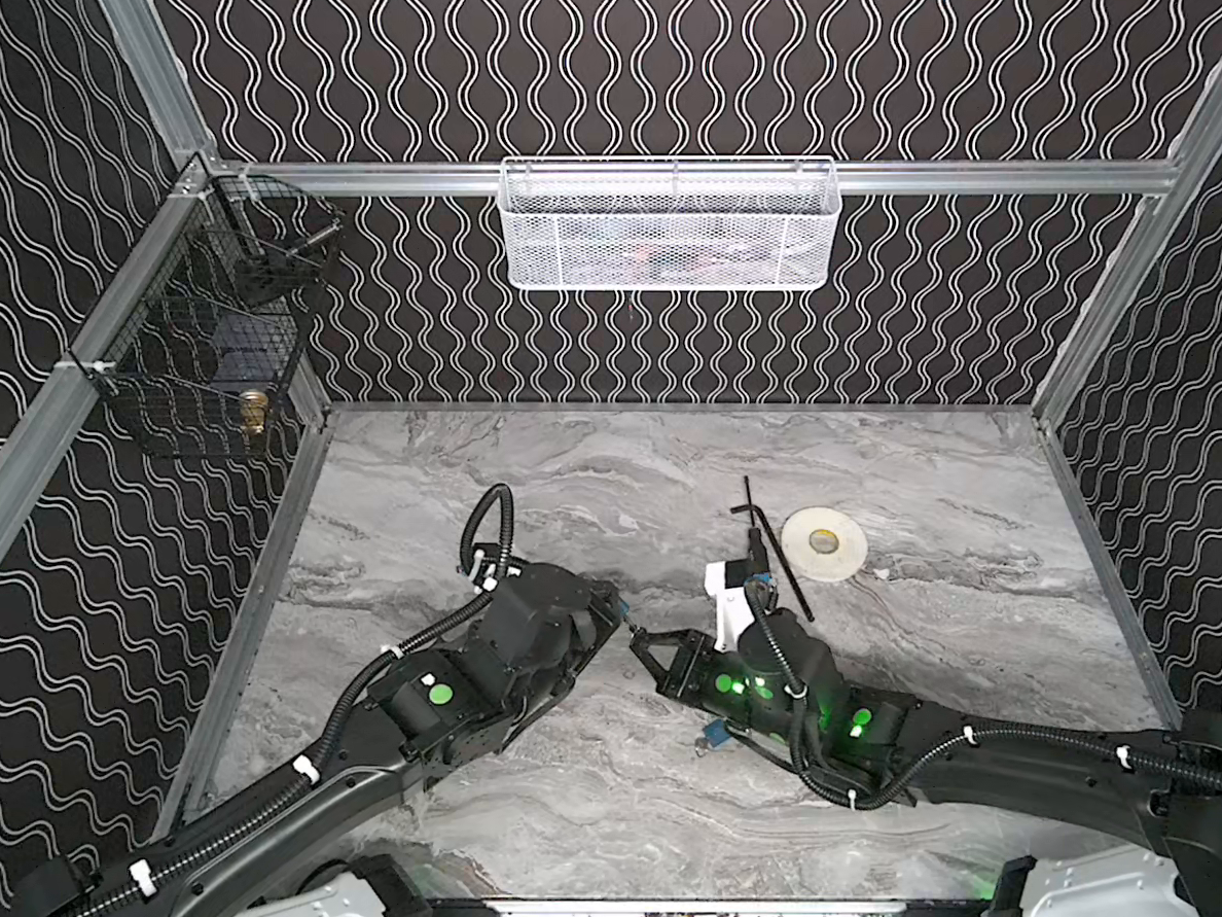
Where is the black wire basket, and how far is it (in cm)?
(198, 359), 95.0 cm
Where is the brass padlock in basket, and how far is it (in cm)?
(253, 399), 82.4 cm
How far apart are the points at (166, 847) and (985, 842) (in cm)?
76.6
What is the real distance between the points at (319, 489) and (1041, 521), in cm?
104.4
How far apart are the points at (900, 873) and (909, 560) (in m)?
0.402
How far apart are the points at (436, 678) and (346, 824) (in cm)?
10.5
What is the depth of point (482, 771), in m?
0.868
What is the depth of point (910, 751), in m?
0.570
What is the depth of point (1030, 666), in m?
0.951
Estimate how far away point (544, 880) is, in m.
0.799
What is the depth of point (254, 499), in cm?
108.7
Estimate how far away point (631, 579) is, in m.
1.023
